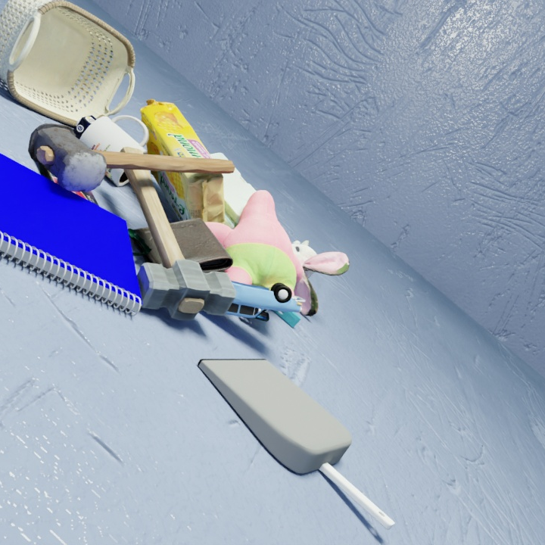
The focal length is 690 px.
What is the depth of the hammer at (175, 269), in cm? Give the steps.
Edge pixels: (141, 169), (159, 310)
Actual size across the view ≈ 18.9 cm
Size in pixels = √((159 - 141)² + (310 - 169)²) = 142 px
Distance from the camera = focal length · actual size / size in pixels = 690 · 18.9 / 142 = 91.8 cm
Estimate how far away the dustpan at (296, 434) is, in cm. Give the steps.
Edge pixels: (203, 358), (392, 526)
Actual size across the view ≈ 29.0 cm
Size in pixels = √((392 - 203)² + (526 - 358)²) = 253 px
Distance from the camera = focal length · actual size / size in pixels = 690 · 29.0 / 253 = 79.1 cm
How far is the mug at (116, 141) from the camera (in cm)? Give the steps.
Edge pixels: (76, 134), (148, 134)
Actual size across the view ≈ 11.8 cm
Size in pixels = 148 - 76 = 72 px
Distance from the camera = focal length · actual size / size in pixels = 690 · 11.8 / 72 = 113.1 cm
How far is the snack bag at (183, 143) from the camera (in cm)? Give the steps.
Edge pixels: (149, 99), (215, 222)
Actual size across the view ≈ 23.2 cm
Size in pixels = √((215 - 149)² + (222 - 99)²) = 140 px
Distance from the camera = focal length · actual size / size in pixels = 690 · 23.2 / 140 = 114.3 cm
